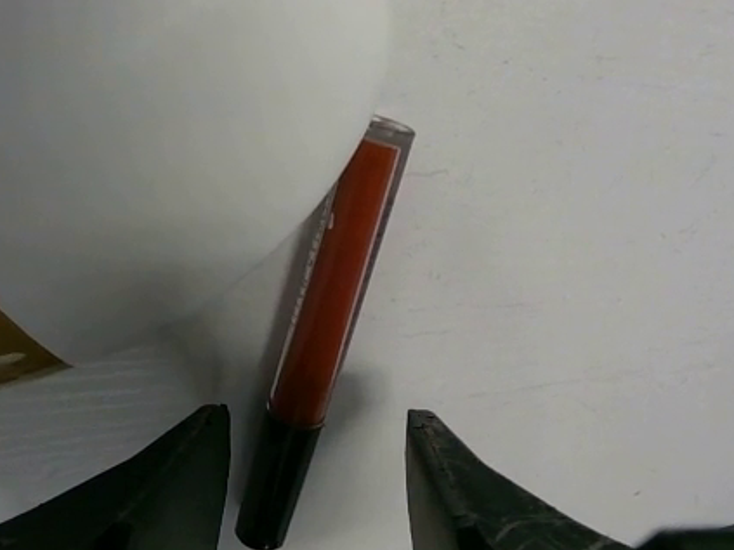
<question>Work out how far the black cap at pixel (285, 448) is from the camera's viewpoint. (Unit: cm) Leave out the unit.</question>
<answer>16</answer>
<question>check: width of the black cap at pixel (285, 448) < 2.7 cm? True or false?</question>
<answer>true</answer>
